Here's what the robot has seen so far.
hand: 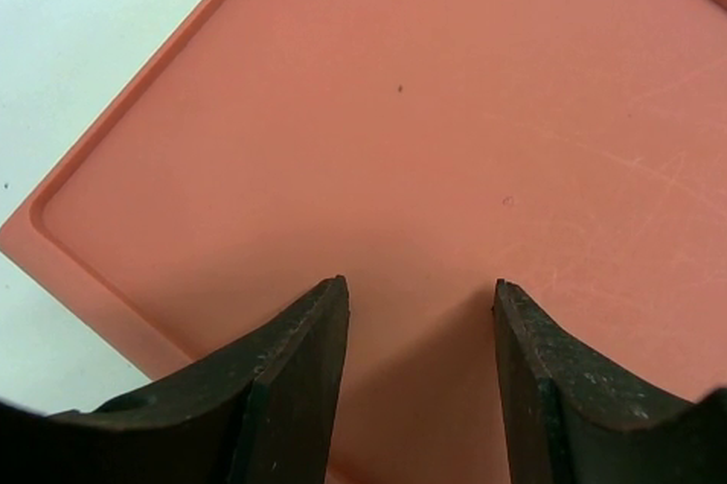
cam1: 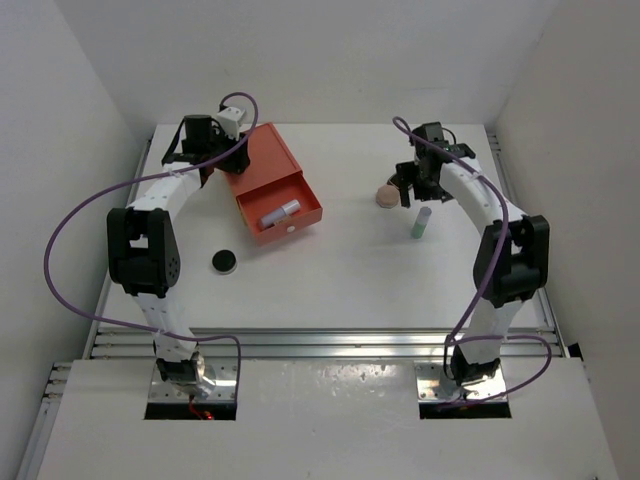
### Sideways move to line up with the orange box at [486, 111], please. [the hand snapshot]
1.8 centimeters right

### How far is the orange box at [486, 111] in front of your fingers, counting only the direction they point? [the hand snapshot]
4.2 centimeters

